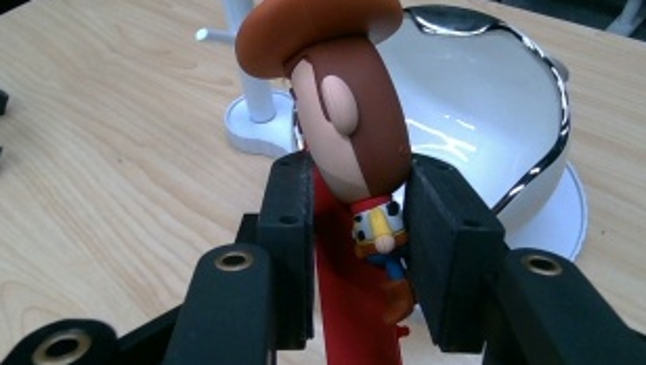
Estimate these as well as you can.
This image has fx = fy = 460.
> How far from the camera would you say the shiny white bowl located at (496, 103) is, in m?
0.266 m.
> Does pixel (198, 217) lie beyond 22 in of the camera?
Nope.
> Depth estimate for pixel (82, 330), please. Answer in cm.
6.1 cm.
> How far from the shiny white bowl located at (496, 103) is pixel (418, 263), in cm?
20.4 cm.
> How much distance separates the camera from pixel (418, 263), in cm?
9.0 cm.
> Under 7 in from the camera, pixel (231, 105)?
Nope.
